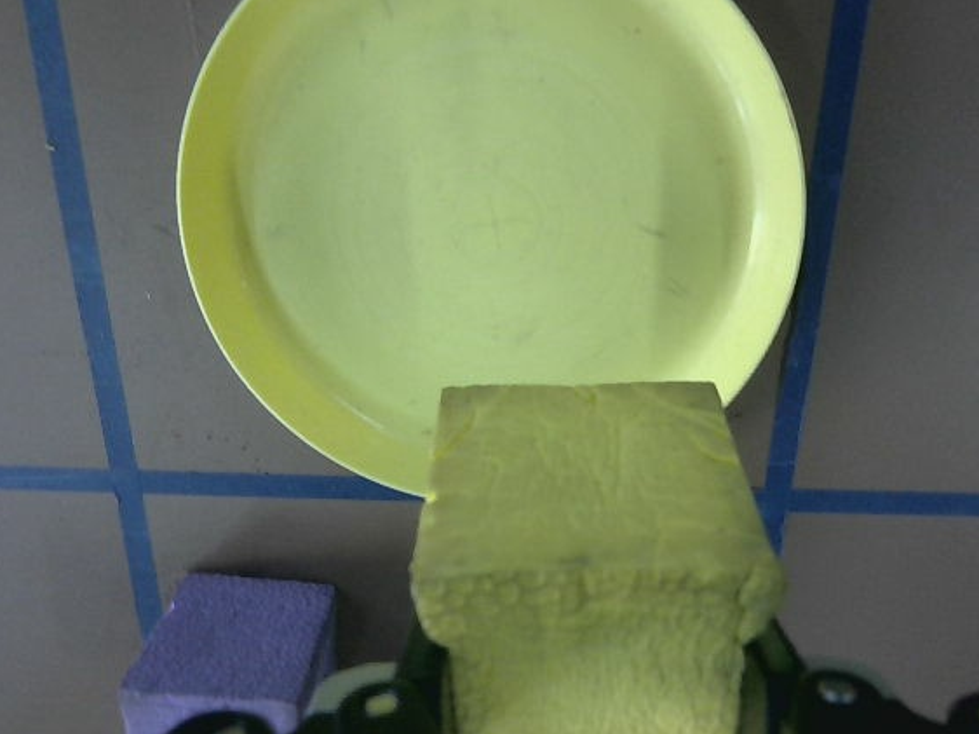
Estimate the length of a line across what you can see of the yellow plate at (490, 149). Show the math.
Real span ≈ 18.0 cm
Opposite edges: (186, 262), (778, 84)
Span in the image = sqrt((778 - 186)^2 + (262 - 84)^2) = 618 px
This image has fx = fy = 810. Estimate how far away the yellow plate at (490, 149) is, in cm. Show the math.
Depth = focal length * real span / span in the image = 810 * 18.0 / 618 = 23.6 cm
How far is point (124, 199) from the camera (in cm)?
25.6
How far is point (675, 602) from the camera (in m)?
0.123
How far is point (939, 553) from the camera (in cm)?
30.3
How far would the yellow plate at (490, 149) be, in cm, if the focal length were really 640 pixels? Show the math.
Depth = focal length * real span / span in the image = 640 * 18.0 / 618 = 18.6 cm
